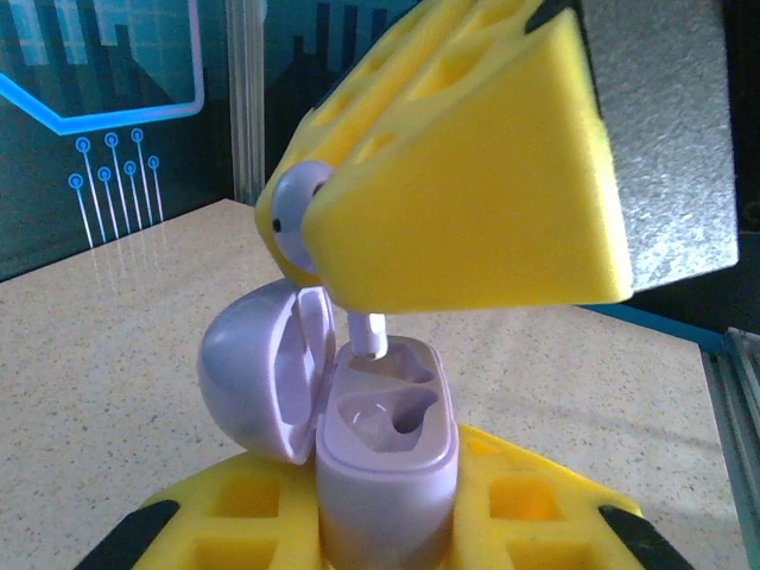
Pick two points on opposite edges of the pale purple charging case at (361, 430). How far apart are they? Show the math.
Actual size ≈ 4.4 cm
Edge pixels: (249, 293), (448, 536)
Size in pixels = √((448 − 249)² + (536 − 293)²) = 314 px
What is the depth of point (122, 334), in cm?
44.1
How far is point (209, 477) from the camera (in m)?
0.068
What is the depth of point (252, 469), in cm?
6.9
